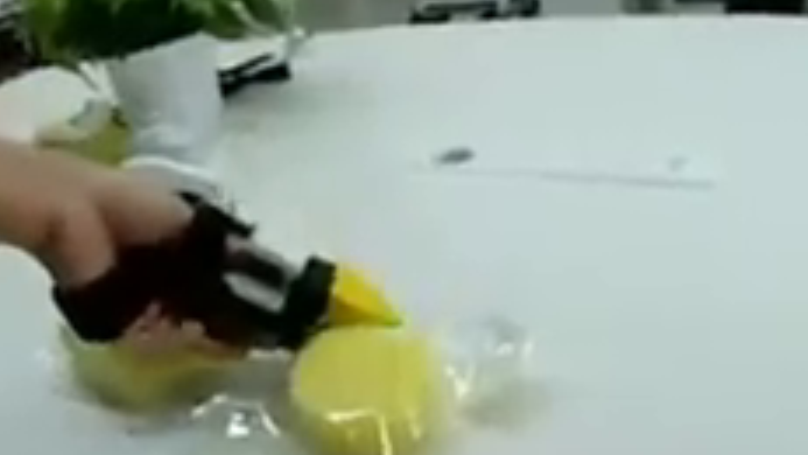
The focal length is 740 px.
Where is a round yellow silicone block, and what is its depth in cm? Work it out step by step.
Location: (372, 404)
Opposite edges: (292, 399), (449, 399)
Size in pixels = 449 - 292 = 157 px
True size ~ 7.7 cm
Distance from the camera = focal length * true size / size in pixels = 740 * 7.7 / 157 = 36.3 cm
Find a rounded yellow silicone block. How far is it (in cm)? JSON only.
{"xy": [138, 379], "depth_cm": 43.2}
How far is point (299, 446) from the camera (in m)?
0.37
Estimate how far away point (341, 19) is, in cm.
531.0
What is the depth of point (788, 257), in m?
0.41
